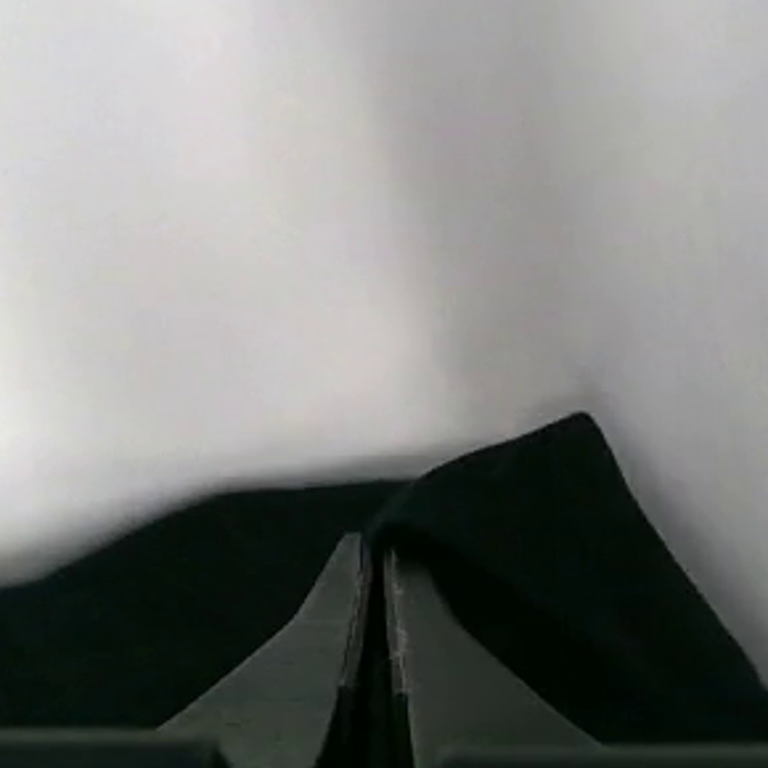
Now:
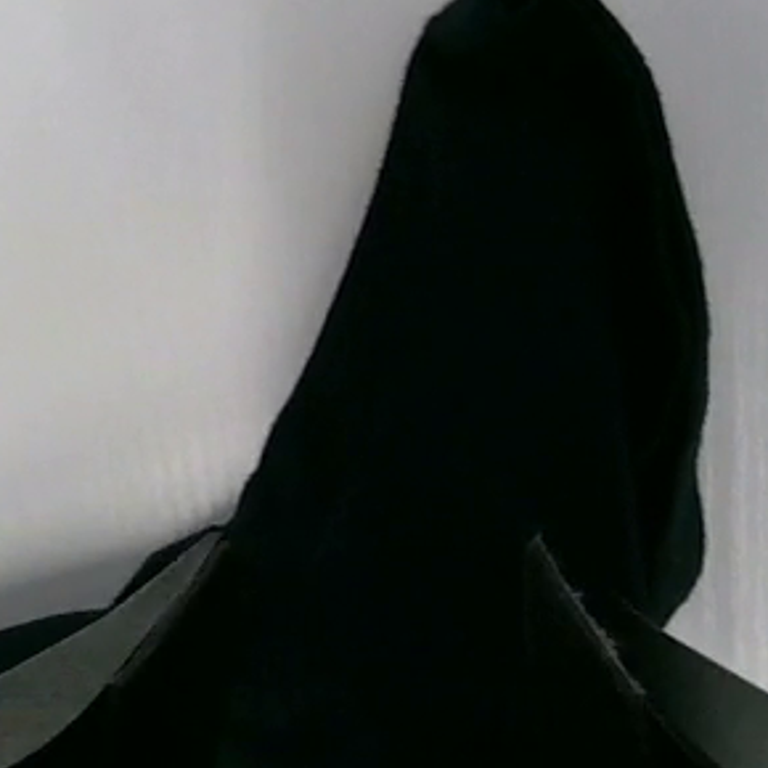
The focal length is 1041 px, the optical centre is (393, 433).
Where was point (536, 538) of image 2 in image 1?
moved
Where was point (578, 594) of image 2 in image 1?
on the gripper
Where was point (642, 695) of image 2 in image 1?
on the gripper
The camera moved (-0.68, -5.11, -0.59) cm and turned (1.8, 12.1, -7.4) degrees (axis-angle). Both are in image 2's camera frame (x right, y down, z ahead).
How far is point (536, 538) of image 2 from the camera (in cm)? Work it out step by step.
Match in image 1: it moved, so can't triangulate
Depth by eye ≈ 17.9 cm
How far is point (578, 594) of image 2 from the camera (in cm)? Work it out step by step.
Match in image 1: it moves with the camera, so can't triangulate
Depth by eye ≈ 12.0 cm
